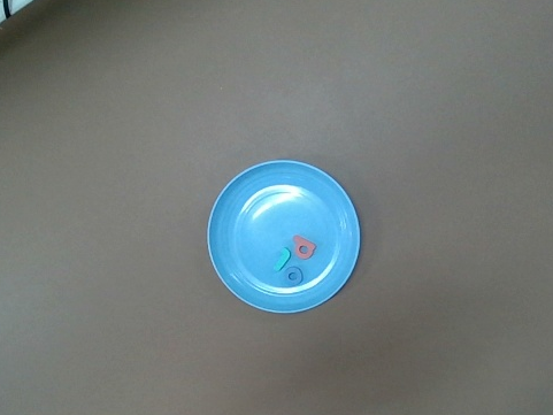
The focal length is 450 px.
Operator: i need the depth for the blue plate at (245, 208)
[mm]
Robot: Roughly 593 mm from the viewpoint.
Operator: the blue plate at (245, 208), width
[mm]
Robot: 200 mm
